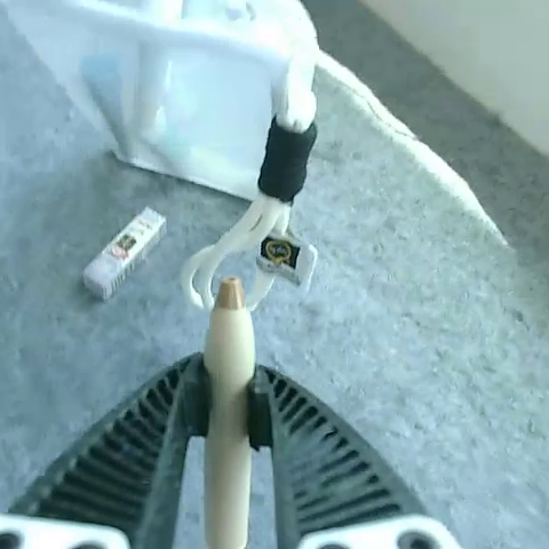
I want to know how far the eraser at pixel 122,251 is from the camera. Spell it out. twenty-nine centimetres
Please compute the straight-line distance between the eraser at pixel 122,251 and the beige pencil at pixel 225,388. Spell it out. eighteen centimetres
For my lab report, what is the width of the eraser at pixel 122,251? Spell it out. two centimetres
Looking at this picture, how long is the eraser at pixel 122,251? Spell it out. six centimetres
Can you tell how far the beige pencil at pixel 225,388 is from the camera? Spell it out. twelve centimetres
